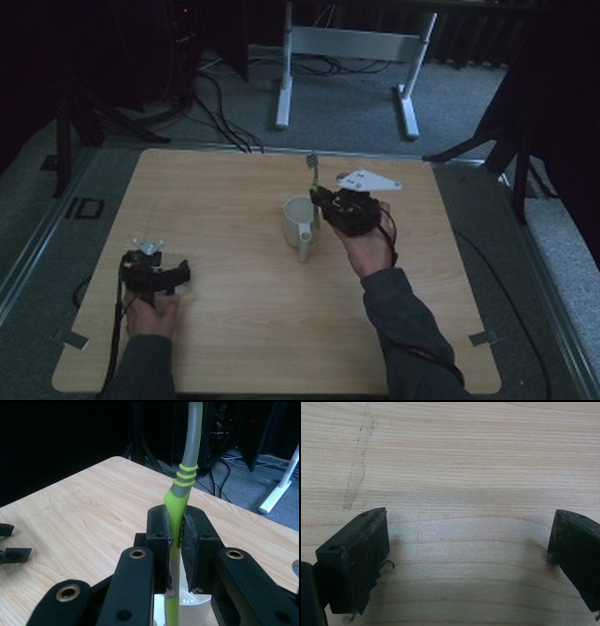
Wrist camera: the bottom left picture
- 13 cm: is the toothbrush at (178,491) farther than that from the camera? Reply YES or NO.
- NO
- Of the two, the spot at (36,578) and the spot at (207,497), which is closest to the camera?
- Should be the spot at (36,578).
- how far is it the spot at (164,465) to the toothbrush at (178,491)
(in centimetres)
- That's roughly 170.3 cm.
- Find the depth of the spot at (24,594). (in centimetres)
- Roughly 29.7 cm from the viewpoint.
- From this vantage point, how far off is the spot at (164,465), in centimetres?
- Maybe 174.2 cm.
